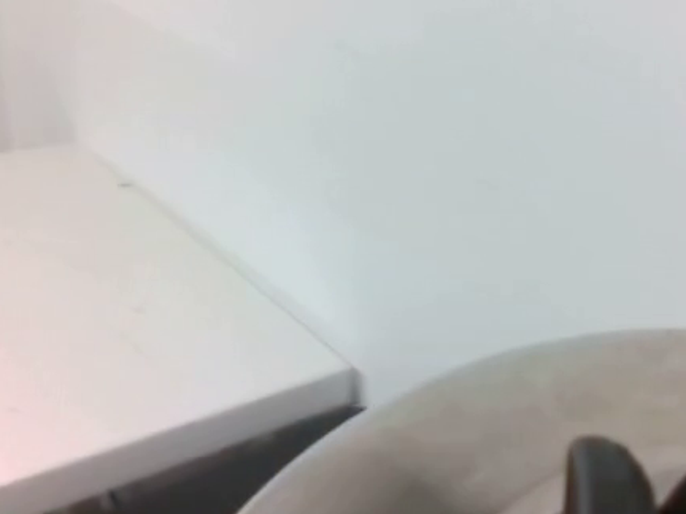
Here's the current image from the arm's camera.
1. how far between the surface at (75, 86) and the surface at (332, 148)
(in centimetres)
49.8 cm.
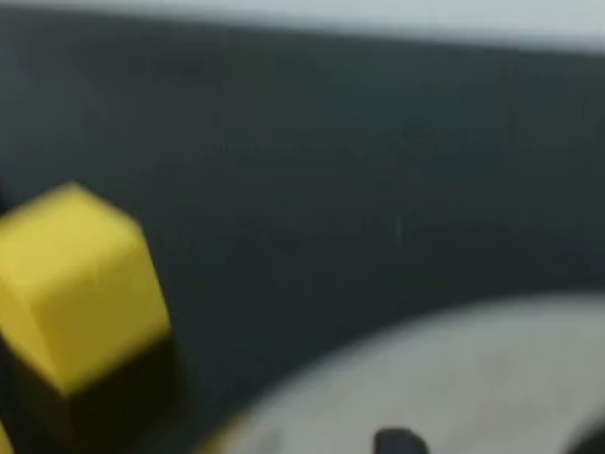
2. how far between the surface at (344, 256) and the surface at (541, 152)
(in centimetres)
8.2 cm.
